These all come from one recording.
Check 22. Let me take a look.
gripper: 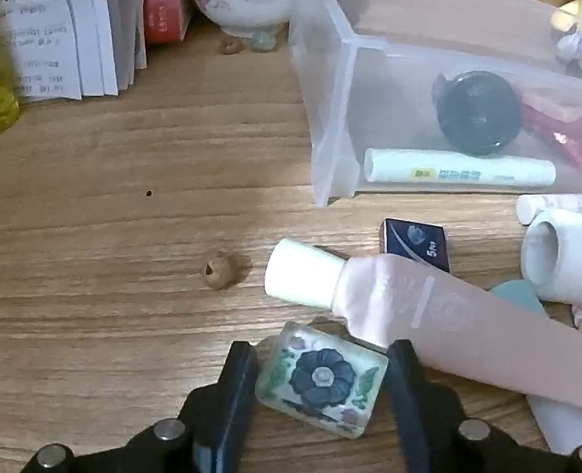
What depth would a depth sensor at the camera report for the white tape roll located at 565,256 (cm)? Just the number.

12.9

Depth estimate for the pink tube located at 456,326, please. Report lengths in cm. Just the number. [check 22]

11.7

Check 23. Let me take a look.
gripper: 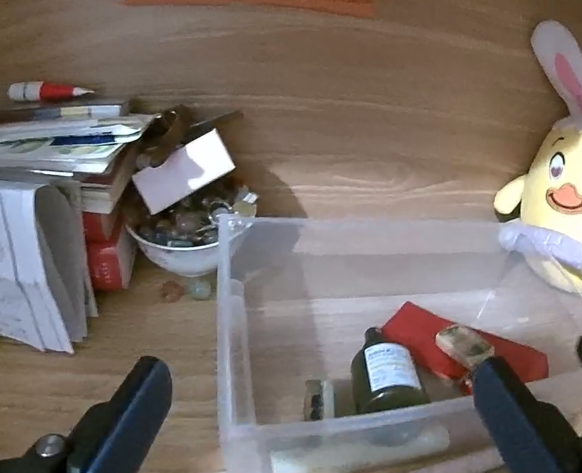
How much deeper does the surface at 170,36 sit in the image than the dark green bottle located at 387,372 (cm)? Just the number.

8.4

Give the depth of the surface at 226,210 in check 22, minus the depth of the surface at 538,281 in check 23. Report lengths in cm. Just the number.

-11.8

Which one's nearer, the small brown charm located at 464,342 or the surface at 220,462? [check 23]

surface at 220,462

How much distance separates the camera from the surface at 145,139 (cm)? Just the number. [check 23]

28.5

